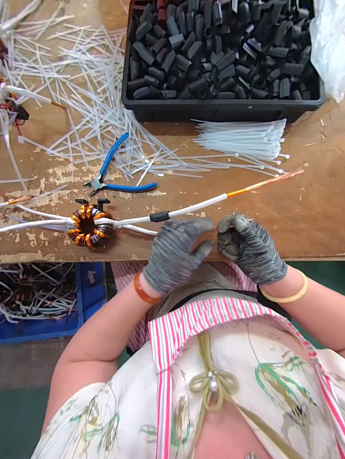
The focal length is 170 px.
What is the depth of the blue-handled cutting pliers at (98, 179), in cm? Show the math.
Edge pixels: (83, 184), (157, 186)
Actual span parallel to the image plane ≈ 15.7 cm
Span in pixels = sqrt((157 - 83)^2 + (186 - 184)^2) = 74 px
Distance = focal length * actual span / span in pixels = 170 * 15.7 / 74 = 36.1 cm
